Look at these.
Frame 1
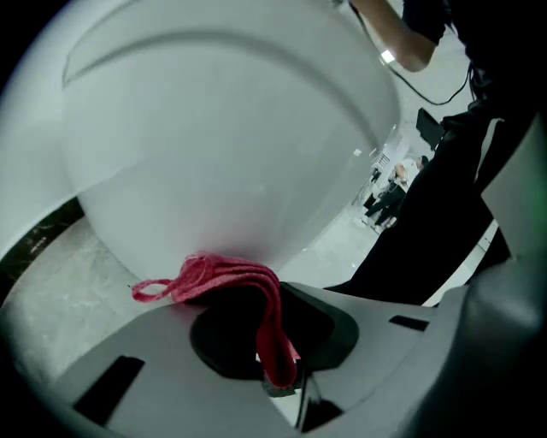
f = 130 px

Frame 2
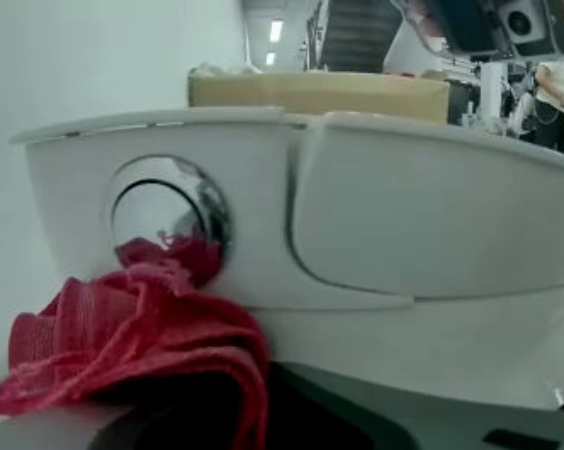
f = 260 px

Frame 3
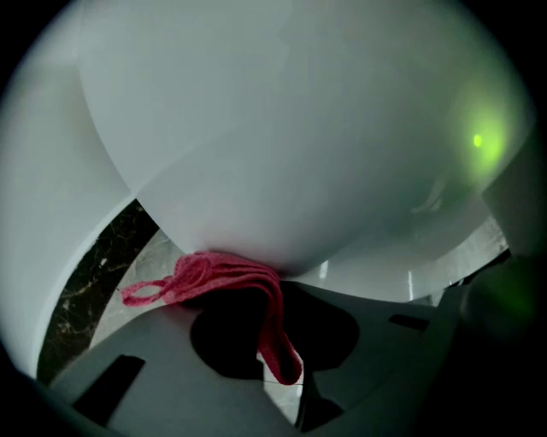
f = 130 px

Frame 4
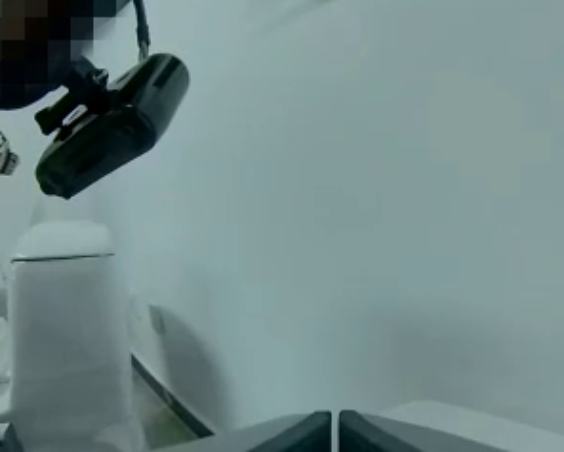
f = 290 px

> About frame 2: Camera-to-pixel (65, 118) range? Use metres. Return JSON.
{"result_m": 0.19}
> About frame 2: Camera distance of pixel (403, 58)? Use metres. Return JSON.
{"result_m": 3.51}
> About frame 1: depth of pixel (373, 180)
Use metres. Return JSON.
{"result_m": 2.73}
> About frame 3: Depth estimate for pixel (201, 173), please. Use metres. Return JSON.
{"result_m": 0.08}
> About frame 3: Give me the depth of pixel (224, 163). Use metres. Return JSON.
{"result_m": 0.07}
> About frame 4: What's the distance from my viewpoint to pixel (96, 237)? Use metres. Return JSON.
{"result_m": 0.47}
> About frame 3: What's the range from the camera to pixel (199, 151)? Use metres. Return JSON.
{"result_m": 0.07}
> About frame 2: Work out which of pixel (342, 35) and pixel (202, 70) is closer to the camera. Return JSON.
{"result": "pixel (202, 70)"}
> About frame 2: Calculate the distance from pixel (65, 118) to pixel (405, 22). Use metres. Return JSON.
{"result_m": 4.76}
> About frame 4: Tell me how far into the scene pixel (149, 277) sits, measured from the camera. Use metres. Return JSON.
{"result_m": 0.80}
